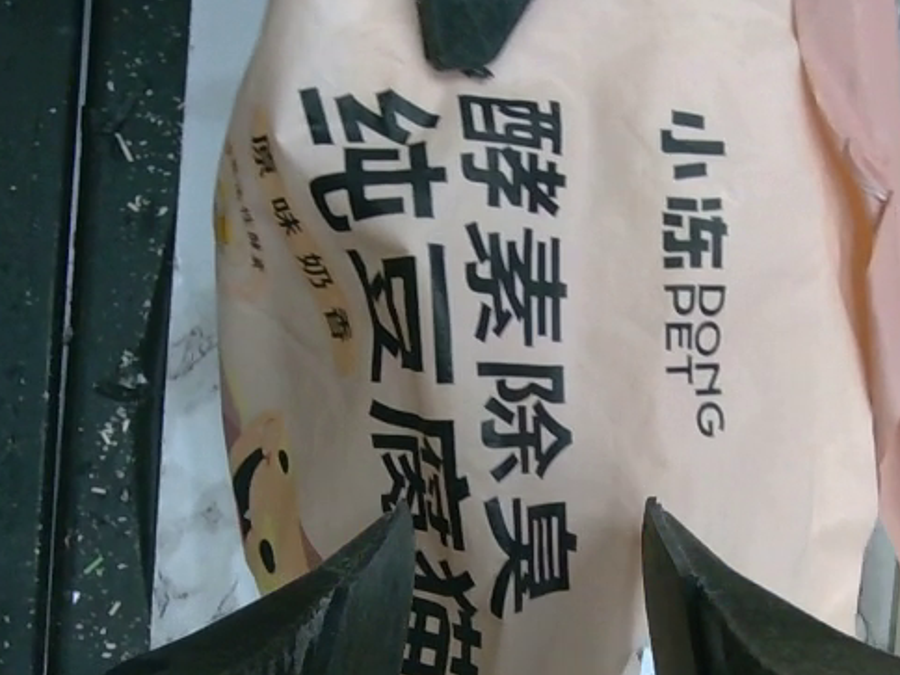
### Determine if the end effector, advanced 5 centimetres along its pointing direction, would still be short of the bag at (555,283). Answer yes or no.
No

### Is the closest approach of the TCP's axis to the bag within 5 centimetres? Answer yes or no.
Yes

